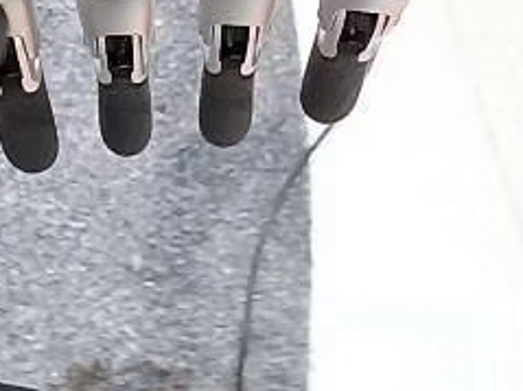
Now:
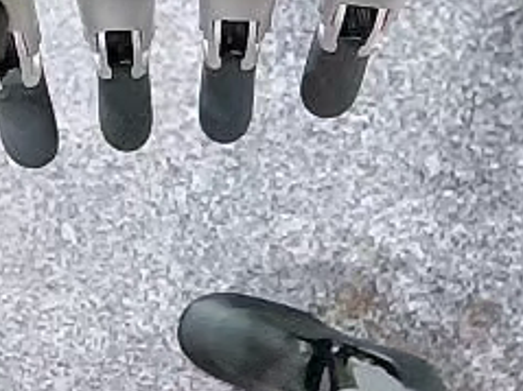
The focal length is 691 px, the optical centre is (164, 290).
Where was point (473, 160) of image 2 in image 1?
[166, 258]
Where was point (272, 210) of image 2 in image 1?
[9, 303]
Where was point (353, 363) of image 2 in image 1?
out of view
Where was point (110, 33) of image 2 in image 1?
on the gripper
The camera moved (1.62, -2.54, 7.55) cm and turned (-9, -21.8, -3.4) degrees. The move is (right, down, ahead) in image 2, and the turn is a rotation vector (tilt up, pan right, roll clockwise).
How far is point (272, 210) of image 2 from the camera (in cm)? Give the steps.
In image 1: (9, 303)
Lens distortion: small
Corrected for the turn = (9, 303) rotated by (9, 21.8, 3.4) degrees = (278, 192)
Disparity in y = 192 - 210 = -18 px
Pixels from centre = 192 - 290 = -98 px
Depth = (focal length * move down - pixels from centre * move ahead) / disparity = (691 * (-2.54) - (-98) * 7.55) / (-18) = (-1755.14 - (-739.9)) / (-18) = -1015.24 / (-18) = 56.4 cm
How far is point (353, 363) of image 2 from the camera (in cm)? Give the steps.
In image 1: out of view, so can't triangulate
Estimated depth ≈ 48.8 cm
